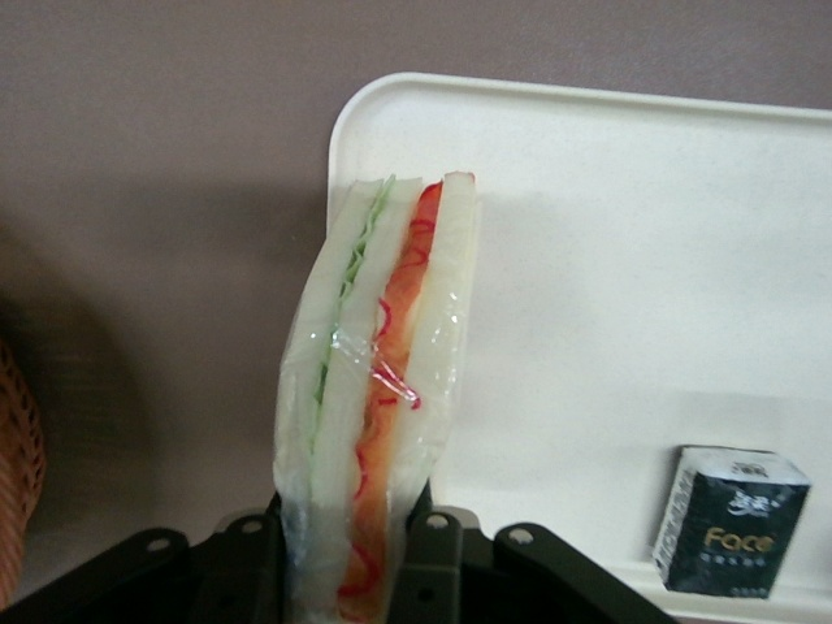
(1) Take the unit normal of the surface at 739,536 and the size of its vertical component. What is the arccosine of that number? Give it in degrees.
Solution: 1
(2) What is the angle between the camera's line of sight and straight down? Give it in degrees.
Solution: 17
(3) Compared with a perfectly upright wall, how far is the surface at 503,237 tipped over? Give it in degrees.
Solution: 90
